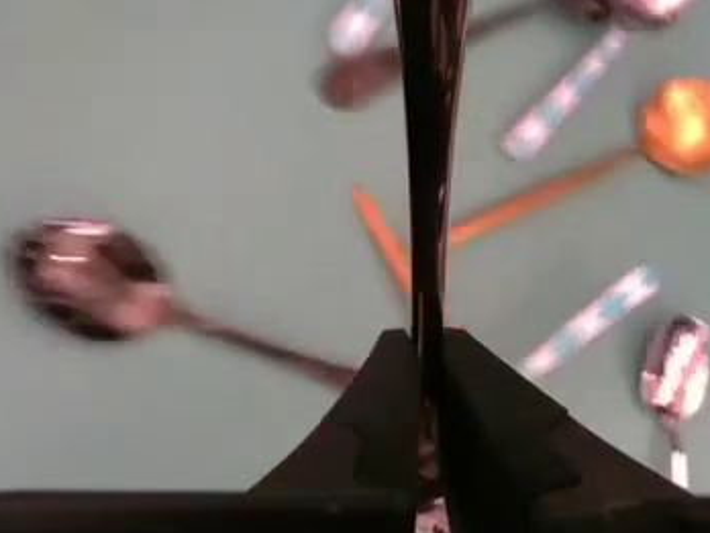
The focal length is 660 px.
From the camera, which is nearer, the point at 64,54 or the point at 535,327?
the point at 64,54

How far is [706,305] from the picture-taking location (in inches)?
13.35

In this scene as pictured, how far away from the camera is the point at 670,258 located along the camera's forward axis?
33.5 centimetres

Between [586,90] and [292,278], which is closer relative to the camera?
[292,278]

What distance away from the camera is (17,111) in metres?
0.23

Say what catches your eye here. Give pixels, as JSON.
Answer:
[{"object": "thin black handle", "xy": [427, 52]}]

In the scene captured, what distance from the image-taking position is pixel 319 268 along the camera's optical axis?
264 millimetres

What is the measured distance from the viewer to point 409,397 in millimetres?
79

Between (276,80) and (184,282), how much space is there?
9.2cm

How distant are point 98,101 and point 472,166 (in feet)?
0.52

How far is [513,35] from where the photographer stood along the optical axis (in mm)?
322

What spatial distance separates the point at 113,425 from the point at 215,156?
10.5cm

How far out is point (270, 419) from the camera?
24.7 centimetres

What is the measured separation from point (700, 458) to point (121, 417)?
267 millimetres

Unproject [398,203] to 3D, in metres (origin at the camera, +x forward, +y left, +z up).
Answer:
(0.282, -0.019, 0.027)

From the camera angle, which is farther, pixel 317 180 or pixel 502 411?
pixel 317 180

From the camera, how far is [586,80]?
333mm

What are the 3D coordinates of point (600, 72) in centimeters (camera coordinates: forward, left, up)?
(34.0, -12.8, 10.1)
